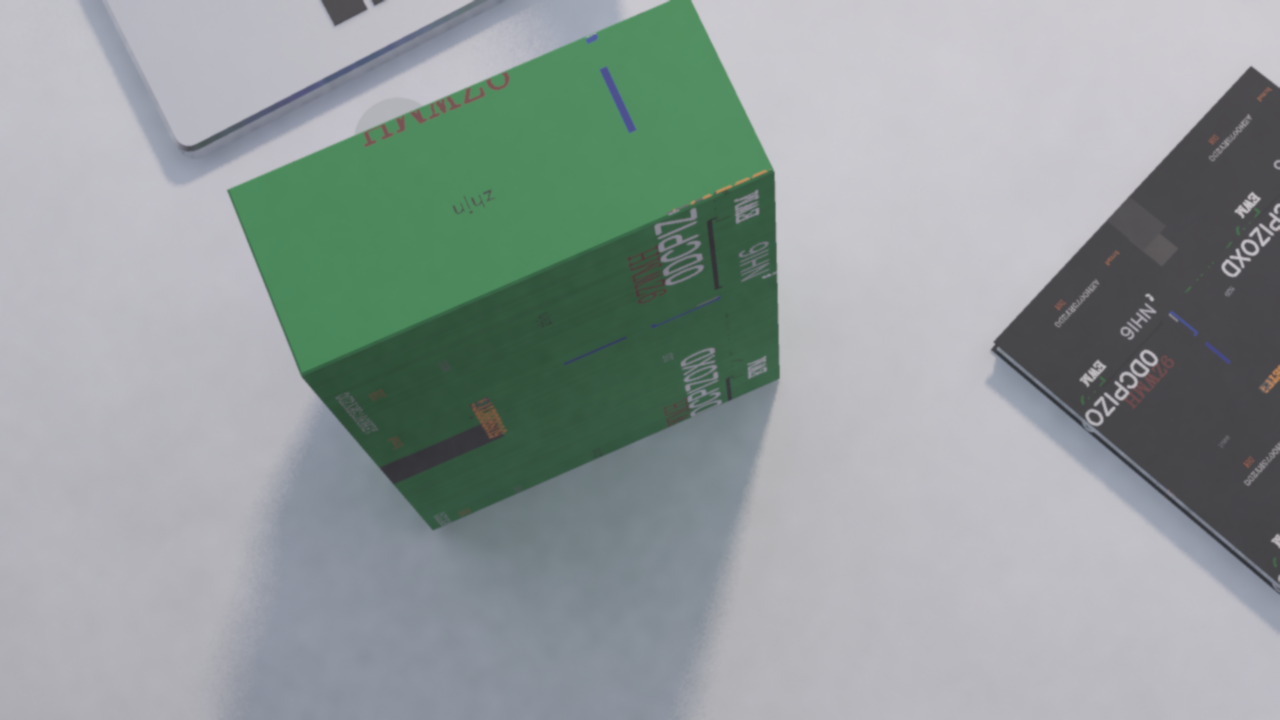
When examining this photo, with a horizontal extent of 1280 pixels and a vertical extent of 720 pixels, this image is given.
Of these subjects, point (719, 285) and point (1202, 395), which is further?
point (1202, 395)

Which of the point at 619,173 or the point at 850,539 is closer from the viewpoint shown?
the point at 619,173

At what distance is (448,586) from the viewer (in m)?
0.826

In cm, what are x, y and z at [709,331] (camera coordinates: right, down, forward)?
(2.5, -1.0, 73.8)

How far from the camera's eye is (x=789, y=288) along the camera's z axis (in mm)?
850

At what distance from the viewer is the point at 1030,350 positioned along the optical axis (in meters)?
0.824

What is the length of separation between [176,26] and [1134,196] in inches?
16.14

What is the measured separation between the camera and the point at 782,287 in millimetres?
850

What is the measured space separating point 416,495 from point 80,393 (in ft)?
0.573

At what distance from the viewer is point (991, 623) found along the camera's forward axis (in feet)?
2.646

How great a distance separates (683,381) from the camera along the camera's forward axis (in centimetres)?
78.4

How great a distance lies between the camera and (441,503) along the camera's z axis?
2.625 feet

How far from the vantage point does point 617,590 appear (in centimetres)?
82.1

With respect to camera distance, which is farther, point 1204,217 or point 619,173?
point 1204,217

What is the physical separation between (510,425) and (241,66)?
238 millimetres

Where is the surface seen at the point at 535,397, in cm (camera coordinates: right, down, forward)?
(-3.7, 1.3, 72.4)

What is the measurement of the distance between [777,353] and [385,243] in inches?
8.95
